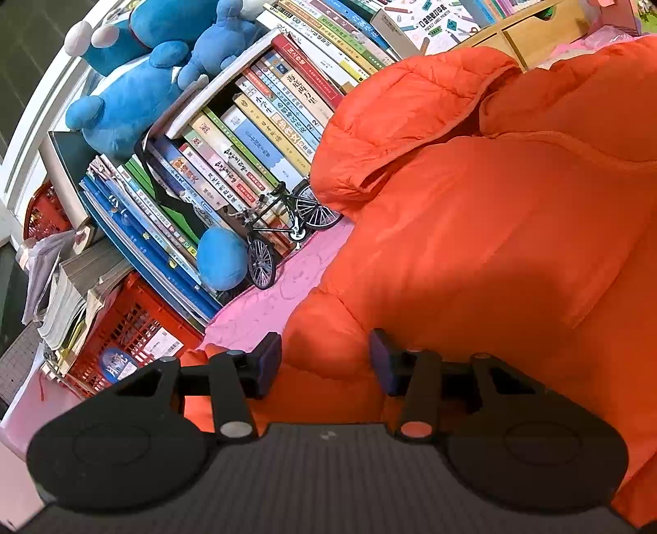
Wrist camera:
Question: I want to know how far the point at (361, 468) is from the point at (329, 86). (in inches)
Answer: approximately 14.5in

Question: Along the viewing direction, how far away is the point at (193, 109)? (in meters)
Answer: approximately 0.328m

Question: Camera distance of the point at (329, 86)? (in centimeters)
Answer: approximately 31.9cm

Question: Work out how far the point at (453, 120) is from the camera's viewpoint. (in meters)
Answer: approximately 0.224m

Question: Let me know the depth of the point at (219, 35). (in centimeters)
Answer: approximately 30.1cm

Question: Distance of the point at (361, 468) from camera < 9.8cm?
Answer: yes

